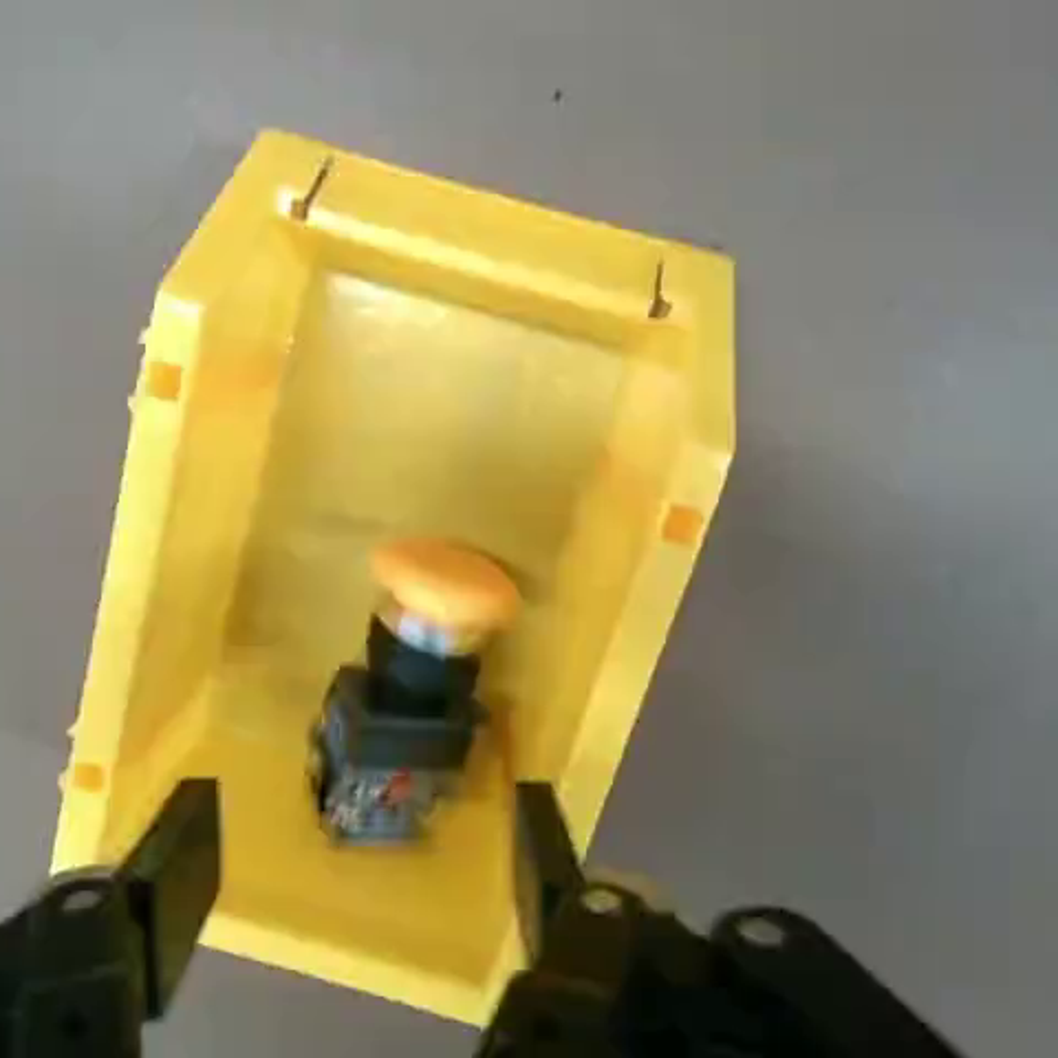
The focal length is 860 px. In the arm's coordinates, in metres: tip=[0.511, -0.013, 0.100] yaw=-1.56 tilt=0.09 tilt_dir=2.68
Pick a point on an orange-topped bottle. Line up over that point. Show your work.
Orange-topped bottle: pixel (415, 673)
Where the gripper would land: (397, 680)
Error right in the image ≈ 0.005 m
Error up in the image ≈ 0.002 m
Image right, in the arm's axes = (cos(yaw), sin(yaw)) = (cos(-1.56), sin(-1.56)) = (0.011, -1.000)
Image up, in the arm's axes = (-sin(yaw), cos(yaw)) = (1.000, 0.011)
Move = error right × image right + error up × image up = 0.005 × (0.011, -1.000) + 0.002 × (1.000, 0.011) = (0.002, -0.005) m
Target = tip + move = (0.511, -0.013) + (0.002, -0.005) = (0.513, -0.018) m
Distance to move = √(0.002² + (-0.005)²) = 0.005 m
Lined up before moving (within 0.02 m)? 0.005 < 0.02, so yes
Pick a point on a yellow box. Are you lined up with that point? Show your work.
Yellow box: pixel (225, 397)
Where the gripper would land: (397, 680)
Error right in the image ≈ -0.036 m
Error up in the image ≈ 0.073 m
Image right, in the arm's axes = (cos(yaw), sin(yaw)) = (cos(-1.56), sin(-1.56)) = (0.011, -1.000)
Image up, in the arm's axes = (-sin(yaw), cos(yaw)) = (1.000, 0.011)
Move = error right × image right + error up × image up = -0.036 × (0.011, -1.000) + 0.073 × (1.000, 0.011) = (0.073, 0.037) m
Target = tip + move = (0.511, -0.013) + (0.073, 0.037) = (0.584, 0.024) m
Distance to move = √(0.073² + 0.037²) = 0.082 m
Lined up (within 0.02 m)? 0.082 ≥ 0.02, so no
